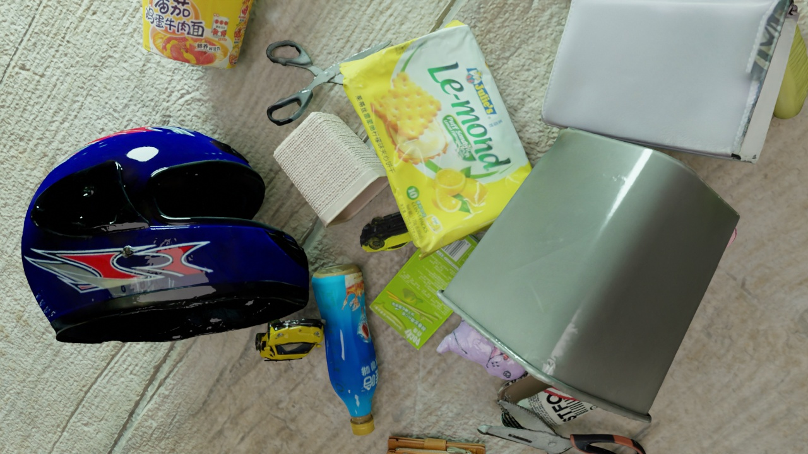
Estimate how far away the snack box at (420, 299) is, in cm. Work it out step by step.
Edges: (473, 236), (393, 329)
Actual size ≈ 15.3 cm
Apparent size = √((473 - 393)² + (329 - 236)²) = 123 px
Focal length ≈ 580 px
Distance = focal length × actual size / apparent size = 580 × 15.3 / 123 = 72.1 cm
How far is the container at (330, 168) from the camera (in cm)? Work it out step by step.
Edges: (295, 128), (365, 204)
Actual size ≈ 12.5 cm
Apparent size = √((365 - 295)² + (204 - 128)²) = 103 px
Distance = focal length × actual size / apparent size = 580 × 12.5 / 103 = 70.4 cm
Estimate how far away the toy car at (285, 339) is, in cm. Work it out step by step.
Edges: (254, 343), (324, 337)
Actual size ≈ 8.7 cm
Apparent size = √((324 - 254)² + (343 - 337)²) = 70 px
Distance = focal length × actual size / apparent size = 580 × 8.7 / 70 = 72.1 cm
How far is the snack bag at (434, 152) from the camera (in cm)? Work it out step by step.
Edges: (401, 43), (483, 228)
Actual size ≈ 22.7 cm
Apparent size = √((483 - 401)² + (228 - 43)²) = 202 px
Distance = focal length × actual size / apparent size = 580 × 22.7 / 202 = 65.2 cm
